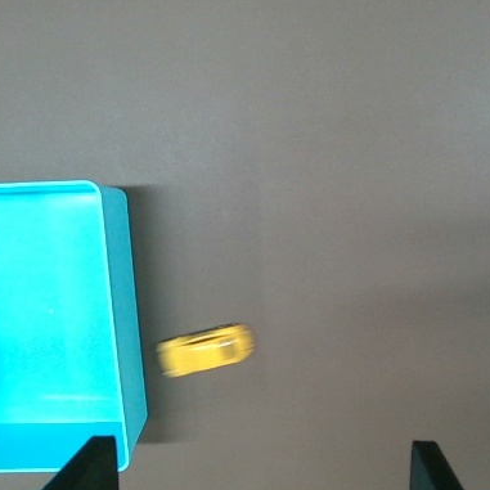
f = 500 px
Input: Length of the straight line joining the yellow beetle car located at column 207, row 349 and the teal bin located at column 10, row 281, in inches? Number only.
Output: 10.3
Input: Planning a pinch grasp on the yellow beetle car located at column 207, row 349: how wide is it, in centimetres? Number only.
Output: 4.8
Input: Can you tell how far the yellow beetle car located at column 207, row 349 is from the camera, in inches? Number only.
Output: 24.4
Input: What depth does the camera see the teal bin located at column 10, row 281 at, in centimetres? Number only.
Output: 61.9
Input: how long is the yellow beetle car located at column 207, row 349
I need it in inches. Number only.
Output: 4.7
